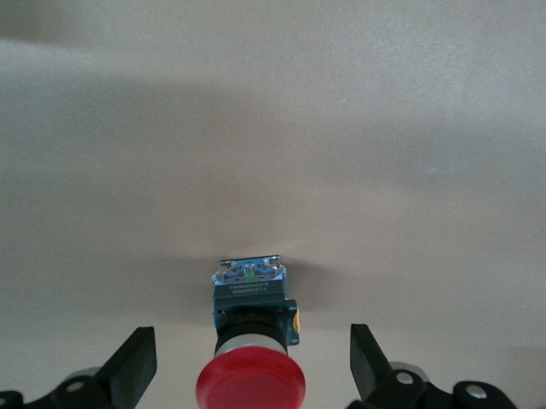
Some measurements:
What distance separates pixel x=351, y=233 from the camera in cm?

17.7

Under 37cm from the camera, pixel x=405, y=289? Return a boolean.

true

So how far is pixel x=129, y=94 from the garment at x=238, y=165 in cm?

garment not visible

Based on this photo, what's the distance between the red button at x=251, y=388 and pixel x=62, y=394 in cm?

5.7

